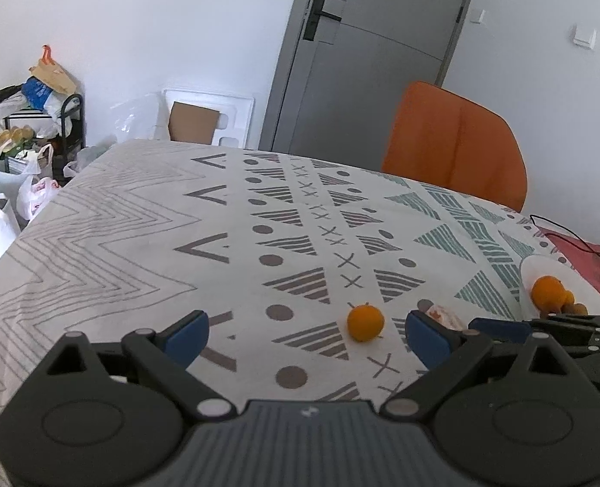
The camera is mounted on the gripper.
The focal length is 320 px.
point x=76, y=338 vs point x=292, y=14, which is further away -> point x=292, y=14
Less than 130 millimeters between the lens and point x=363, y=238? -> nope
Based on this photo, what's the distance between point x=363, y=238 and point x=559, y=360? -> approximately 242 millimeters
